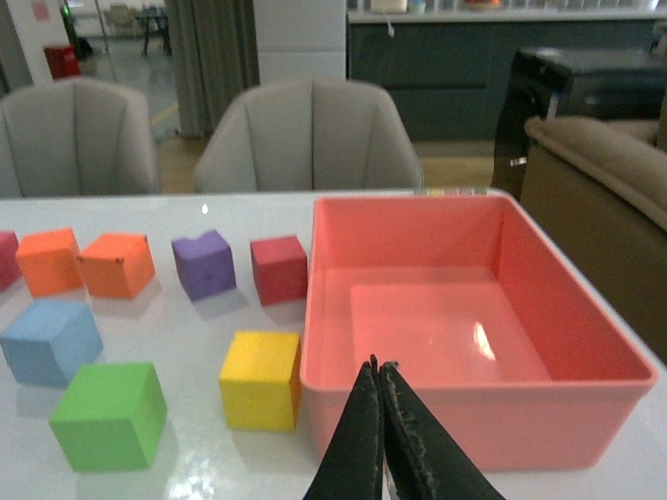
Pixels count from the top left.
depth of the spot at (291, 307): 57.3 centimetres.
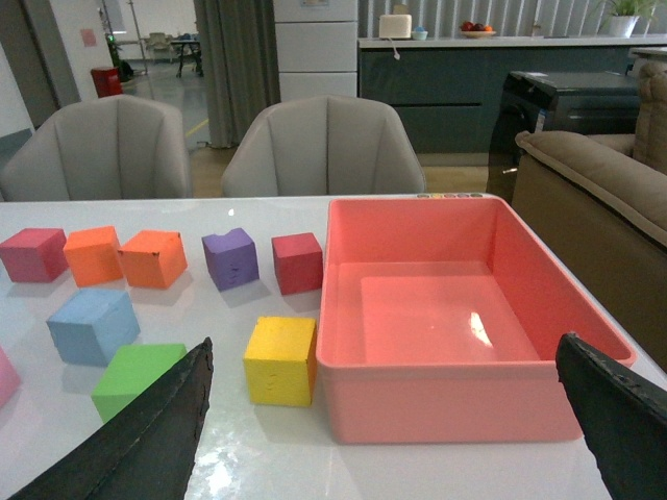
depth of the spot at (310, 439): 38.2 centimetres.
